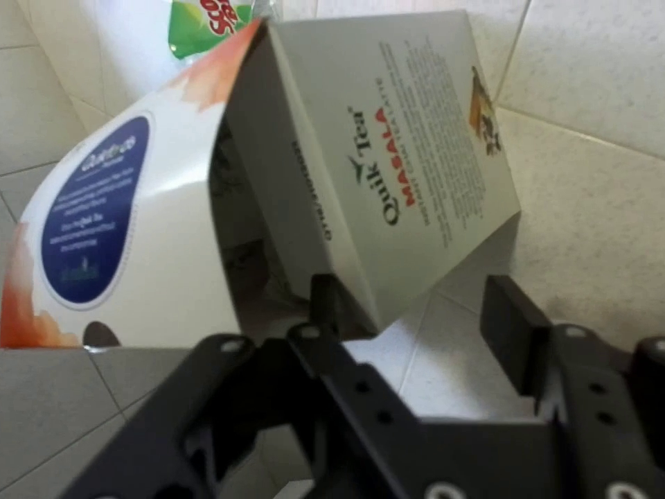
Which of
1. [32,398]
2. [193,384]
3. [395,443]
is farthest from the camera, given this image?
[32,398]

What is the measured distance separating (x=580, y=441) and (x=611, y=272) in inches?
6.90

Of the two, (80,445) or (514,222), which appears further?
(80,445)

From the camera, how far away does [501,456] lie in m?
0.088

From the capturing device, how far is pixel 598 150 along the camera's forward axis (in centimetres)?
21.7

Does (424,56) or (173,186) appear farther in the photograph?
(424,56)

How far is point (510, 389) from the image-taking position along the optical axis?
28.7cm

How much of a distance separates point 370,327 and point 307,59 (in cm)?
8.0

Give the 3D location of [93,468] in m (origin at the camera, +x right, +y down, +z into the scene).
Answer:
(-0.039, 0.035, 0.081)

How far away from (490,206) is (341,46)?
0.100 m

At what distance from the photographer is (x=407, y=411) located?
0.091 m

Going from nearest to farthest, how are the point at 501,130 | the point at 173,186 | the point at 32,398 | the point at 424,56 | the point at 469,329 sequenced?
1. the point at 173,186
2. the point at 424,56
3. the point at 501,130
4. the point at 469,329
5. the point at 32,398

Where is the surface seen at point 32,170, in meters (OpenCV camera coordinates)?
(-0.251, -0.067, 0.418)

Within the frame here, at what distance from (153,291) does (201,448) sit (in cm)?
5.8

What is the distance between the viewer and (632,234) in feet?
0.726

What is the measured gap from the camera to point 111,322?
5.88 inches

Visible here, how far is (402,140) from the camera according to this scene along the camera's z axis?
172 millimetres

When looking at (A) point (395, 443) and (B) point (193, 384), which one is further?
(B) point (193, 384)

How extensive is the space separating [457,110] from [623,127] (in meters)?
0.067

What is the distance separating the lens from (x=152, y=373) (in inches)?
17.48

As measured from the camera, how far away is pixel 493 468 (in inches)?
3.33

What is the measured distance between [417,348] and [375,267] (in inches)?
6.98

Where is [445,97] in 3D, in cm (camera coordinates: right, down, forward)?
(4.3, -5.9, 19.8)
